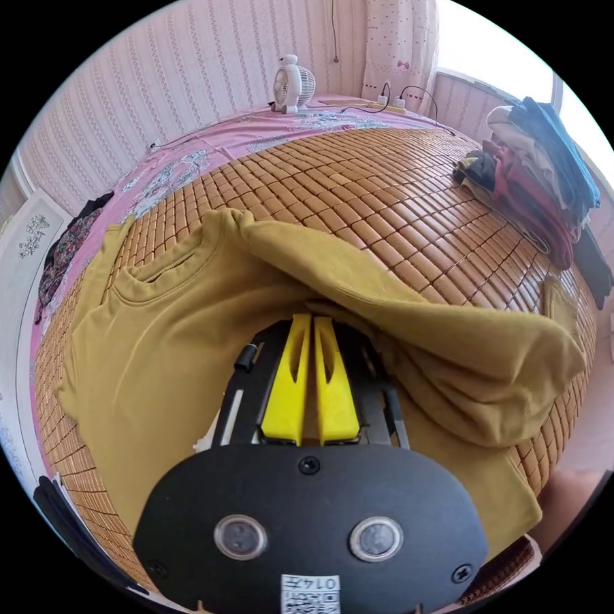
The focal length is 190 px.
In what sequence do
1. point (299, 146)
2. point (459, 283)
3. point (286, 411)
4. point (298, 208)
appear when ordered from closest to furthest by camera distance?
point (286, 411) < point (459, 283) < point (298, 208) < point (299, 146)

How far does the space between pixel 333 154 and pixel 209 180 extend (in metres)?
0.279

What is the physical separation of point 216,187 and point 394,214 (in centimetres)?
34.2

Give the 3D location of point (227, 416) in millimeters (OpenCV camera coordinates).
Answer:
(-31, 42, 63)

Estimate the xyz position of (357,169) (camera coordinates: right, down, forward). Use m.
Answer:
(0.092, -0.260, 0.299)

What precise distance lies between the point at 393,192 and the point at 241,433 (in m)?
0.349

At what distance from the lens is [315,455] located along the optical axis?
4.6cm

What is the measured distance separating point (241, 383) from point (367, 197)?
0.298 m

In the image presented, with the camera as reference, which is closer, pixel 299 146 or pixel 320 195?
pixel 320 195

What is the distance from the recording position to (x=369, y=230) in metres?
0.224

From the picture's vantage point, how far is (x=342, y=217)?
0.783 ft

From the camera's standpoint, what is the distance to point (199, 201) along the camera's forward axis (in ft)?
1.023

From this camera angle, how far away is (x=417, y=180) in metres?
0.281

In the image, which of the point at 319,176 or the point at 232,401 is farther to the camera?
the point at 319,176

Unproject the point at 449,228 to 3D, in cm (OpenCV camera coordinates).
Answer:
(20.9, -12.0, 22.1)

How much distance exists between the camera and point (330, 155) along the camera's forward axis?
33.6cm

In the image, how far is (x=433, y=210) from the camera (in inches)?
9.39

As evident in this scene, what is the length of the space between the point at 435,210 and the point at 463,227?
52 mm

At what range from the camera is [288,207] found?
0.260 metres

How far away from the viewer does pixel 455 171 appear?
0.900ft

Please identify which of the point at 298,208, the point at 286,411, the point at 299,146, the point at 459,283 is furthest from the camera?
the point at 299,146

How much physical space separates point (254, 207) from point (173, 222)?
6.80 inches

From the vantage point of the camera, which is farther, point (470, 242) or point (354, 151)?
point (354, 151)
